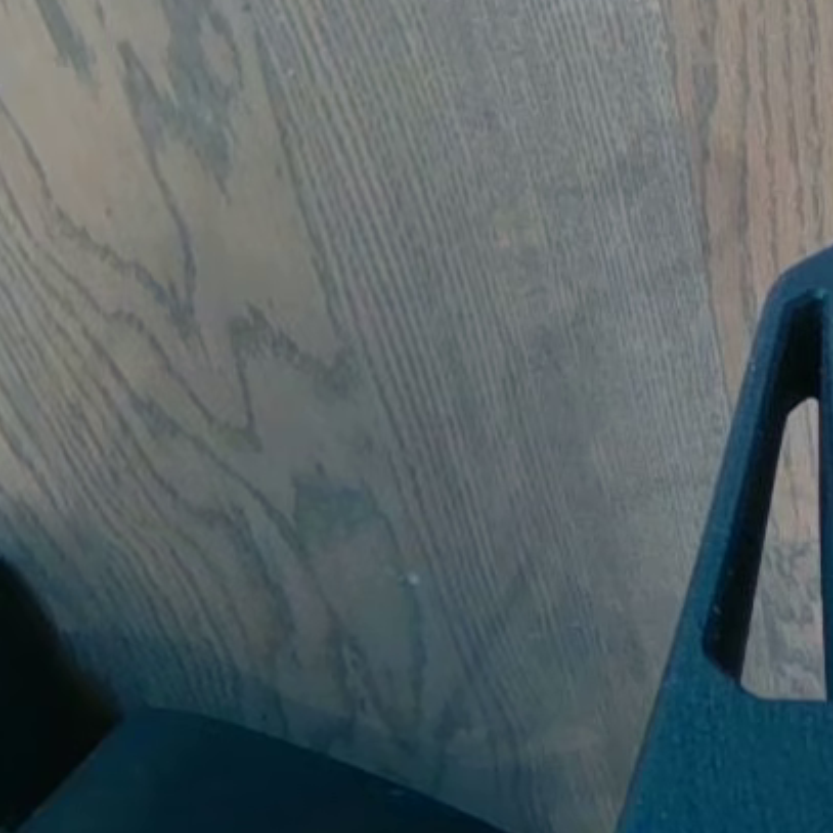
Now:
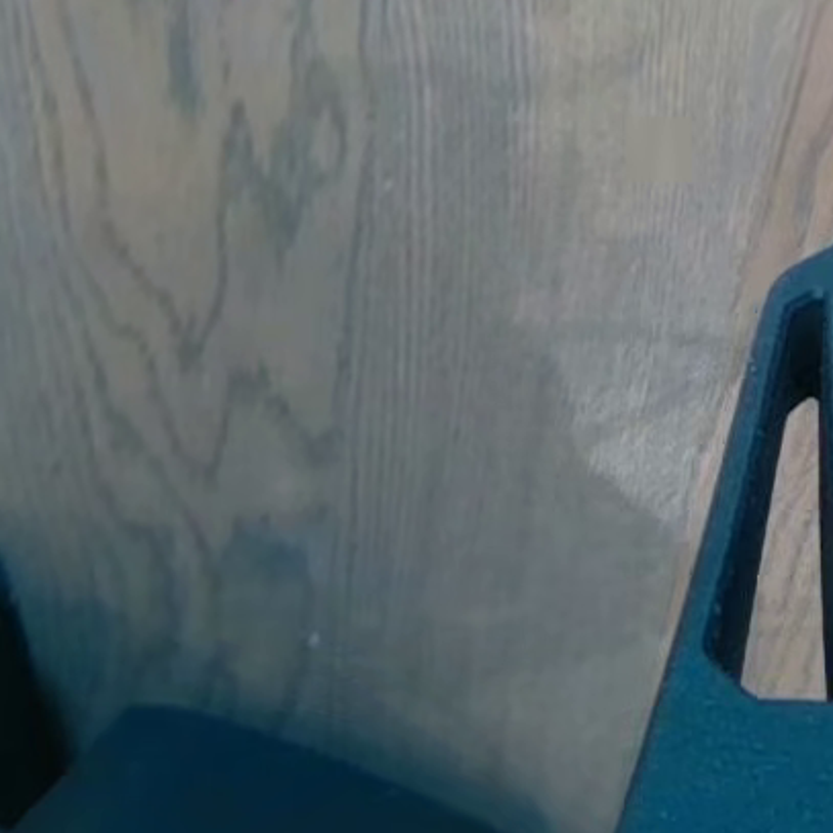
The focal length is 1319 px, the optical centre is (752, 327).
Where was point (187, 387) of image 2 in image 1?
[194, 354]
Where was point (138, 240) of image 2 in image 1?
[91, 218]
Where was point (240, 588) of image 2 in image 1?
[324, 545]
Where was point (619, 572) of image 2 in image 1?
[675, 412]
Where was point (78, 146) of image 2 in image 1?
[3, 141]
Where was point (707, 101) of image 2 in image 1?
out of view
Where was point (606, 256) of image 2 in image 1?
[526, 73]
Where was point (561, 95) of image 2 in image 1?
out of view
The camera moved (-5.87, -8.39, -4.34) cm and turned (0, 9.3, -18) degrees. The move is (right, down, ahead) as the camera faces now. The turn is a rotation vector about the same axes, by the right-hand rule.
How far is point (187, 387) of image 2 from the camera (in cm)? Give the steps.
In image 1: (194, 354)
Lens distortion: small
Without the rotation = (194, 354) rotated by (0, -9.3, 18) degrees = (-55, 132)
Shift in y = 132 - 387 = -255 px
Pixels from centre = 132 - 327 = -195 px
Depth = (focal length · move down - pixels from centre · move ahead) / shift = (1319 · (-8.39) - (-195) · (-4.34)) / (-255) = (-11066.41 - 846.3) / (-255) = -11912.71 / (-255) = 46.7 cm
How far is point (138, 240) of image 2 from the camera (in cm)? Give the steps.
In image 1: (91, 218)
Lens distortion: small
Without the rotation = (91, 218) rotated by (0, -9.3, 18) degrees = (-124, -47)
Shift in y = -47 - 240 = -287 px
Pixels from centre = -47 - 327 = -374 px
Depth = (focal length · move down - pixels from centre · move ahead) / shift = (1319 · (-8.39) - (-374) · (-4.34)) / (-287) = (-11066.41 - 1623.16) / (-287) = -12689.57 / (-287) = 44.2 cm
